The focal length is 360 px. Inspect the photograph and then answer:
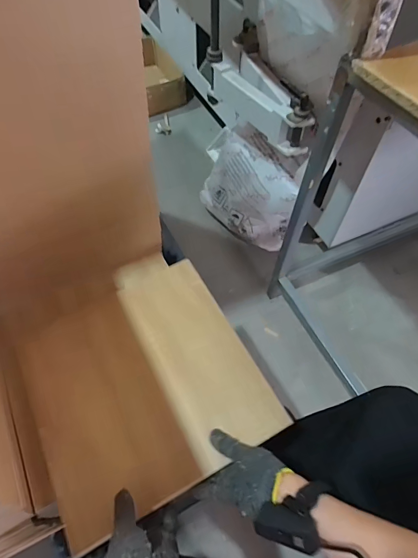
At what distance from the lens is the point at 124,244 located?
2.632 ft

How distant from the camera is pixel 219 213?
138.9 centimetres

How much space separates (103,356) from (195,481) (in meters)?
0.26

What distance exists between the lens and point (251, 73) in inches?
45.30

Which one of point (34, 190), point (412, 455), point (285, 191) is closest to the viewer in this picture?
point (412, 455)

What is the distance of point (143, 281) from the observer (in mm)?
748

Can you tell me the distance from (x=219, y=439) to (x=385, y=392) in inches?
10.54

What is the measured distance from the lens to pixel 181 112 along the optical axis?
74.15 inches

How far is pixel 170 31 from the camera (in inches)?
72.74

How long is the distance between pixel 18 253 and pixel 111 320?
24.0 cm

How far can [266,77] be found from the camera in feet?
3.63

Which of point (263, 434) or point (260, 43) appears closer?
point (263, 434)

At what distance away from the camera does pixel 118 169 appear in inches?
30.79

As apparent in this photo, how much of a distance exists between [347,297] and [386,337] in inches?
7.12

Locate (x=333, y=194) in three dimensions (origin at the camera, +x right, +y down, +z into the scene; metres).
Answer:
(0.391, -0.264, 1.115)

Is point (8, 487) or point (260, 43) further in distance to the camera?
point (260, 43)

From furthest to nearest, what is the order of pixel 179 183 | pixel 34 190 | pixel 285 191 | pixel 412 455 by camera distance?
1. pixel 179 183
2. pixel 285 191
3. pixel 34 190
4. pixel 412 455

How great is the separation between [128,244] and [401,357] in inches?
35.57

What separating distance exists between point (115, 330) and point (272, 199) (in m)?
0.72

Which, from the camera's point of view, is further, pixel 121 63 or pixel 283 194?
pixel 283 194

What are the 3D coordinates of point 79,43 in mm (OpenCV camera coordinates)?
(-263, -477, 720)

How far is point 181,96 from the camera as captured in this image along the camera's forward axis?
73.18 inches

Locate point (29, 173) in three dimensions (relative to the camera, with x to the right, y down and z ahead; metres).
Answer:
(-0.365, -0.214, 0.721)
